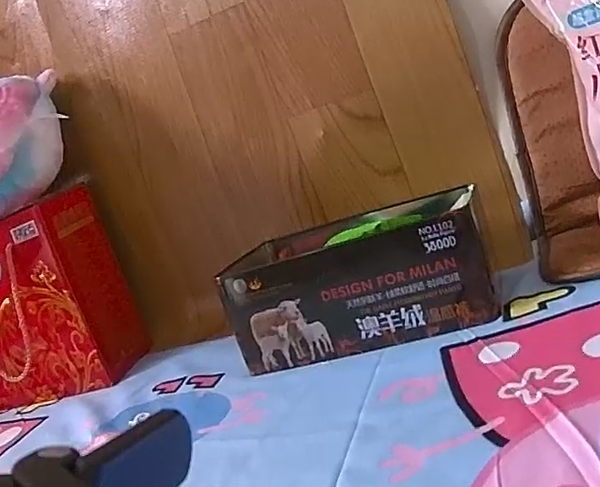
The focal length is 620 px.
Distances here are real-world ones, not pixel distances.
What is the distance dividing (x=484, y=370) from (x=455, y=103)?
0.918 ft

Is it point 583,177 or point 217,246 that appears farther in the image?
point 217,246

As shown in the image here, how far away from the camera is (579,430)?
262 mm

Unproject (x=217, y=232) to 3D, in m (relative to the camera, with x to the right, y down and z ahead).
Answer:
(-0.086, -0.012, 0.652)

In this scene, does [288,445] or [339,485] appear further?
[288,445]

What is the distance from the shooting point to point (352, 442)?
1.109 feet

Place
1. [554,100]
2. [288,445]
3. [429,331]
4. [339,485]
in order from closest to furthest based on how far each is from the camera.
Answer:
[339,485], [288,445], [429,331], [554,100]

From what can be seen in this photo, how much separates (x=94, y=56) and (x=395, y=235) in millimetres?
404

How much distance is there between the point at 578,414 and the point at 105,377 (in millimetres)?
474

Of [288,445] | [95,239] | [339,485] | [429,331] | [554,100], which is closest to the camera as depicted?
[339,485]

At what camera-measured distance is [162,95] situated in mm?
623

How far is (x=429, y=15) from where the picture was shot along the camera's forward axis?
52.1 cm

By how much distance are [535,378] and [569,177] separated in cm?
27.1

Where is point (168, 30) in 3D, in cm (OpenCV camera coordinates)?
(-13.6, -21.1, 59.9)

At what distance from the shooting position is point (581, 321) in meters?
0.365

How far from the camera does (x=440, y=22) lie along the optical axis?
0.520 metres

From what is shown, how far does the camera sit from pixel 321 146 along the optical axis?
0.593 metres

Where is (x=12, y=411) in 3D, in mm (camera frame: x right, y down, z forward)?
(-330, 183, 641)

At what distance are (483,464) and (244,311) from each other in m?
0.253

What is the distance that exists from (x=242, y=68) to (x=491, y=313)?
330mm

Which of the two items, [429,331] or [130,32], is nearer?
[429,331]

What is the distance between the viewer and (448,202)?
0.533 metres

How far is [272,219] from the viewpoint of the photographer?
0.633m
